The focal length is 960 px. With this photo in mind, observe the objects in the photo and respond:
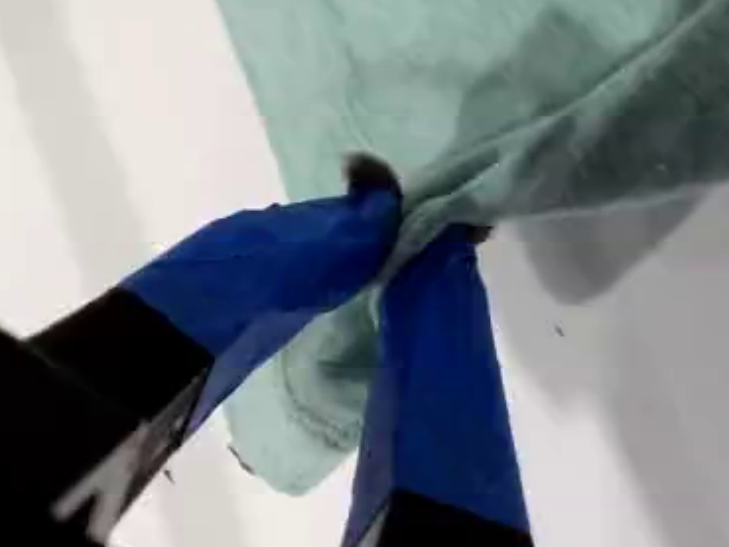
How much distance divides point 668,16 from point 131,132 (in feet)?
0.62

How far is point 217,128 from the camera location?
0.30m

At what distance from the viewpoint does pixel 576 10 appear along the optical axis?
21.0 cm

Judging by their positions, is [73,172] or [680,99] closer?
[680,99]

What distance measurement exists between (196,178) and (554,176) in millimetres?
142

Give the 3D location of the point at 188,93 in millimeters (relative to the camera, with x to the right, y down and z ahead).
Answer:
(-54, -56, 303)

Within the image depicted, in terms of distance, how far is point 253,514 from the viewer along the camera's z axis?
32.3cm

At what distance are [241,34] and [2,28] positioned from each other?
13.0 centimetres

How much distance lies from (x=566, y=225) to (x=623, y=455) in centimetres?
5.8

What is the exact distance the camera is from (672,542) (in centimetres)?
23.1

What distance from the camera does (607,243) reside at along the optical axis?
0.23 metres

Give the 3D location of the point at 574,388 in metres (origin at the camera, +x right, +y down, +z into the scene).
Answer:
(0.052, 0.029, 0.238)

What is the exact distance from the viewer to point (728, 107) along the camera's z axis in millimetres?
190

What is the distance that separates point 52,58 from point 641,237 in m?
0.22

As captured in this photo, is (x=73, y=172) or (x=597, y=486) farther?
(x=73, y=172)

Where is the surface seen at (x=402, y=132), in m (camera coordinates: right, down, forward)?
(0.009, -0.034, 0.235)

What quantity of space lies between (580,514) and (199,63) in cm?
17.1

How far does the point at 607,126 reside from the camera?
0.20 m

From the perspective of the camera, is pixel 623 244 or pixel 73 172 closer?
pixel 623 244

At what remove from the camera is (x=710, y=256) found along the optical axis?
0.21m

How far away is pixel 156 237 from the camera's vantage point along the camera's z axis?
32.9 centimetres
